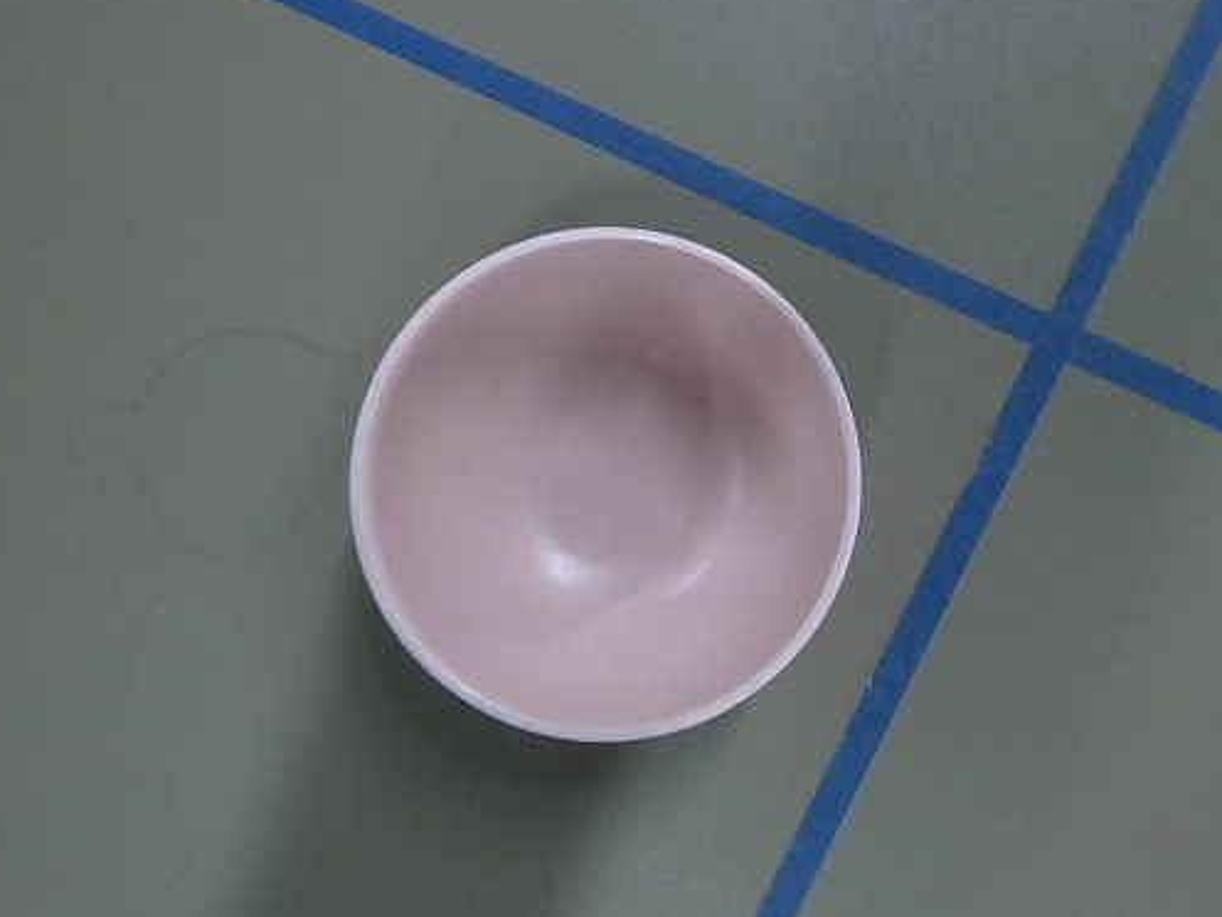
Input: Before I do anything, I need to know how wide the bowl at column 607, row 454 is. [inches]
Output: roughly 4.9 in
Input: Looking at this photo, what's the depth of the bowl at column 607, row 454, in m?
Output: roughly 0.321 m
